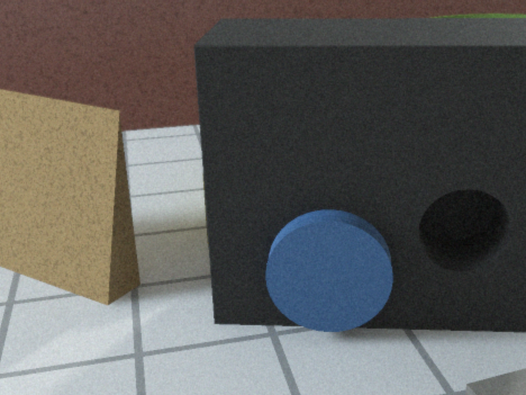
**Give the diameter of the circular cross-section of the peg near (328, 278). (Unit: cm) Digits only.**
5.2

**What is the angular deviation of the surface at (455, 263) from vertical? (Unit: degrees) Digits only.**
86

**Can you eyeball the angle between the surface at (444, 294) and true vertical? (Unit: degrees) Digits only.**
0

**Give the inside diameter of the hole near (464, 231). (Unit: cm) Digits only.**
3.8

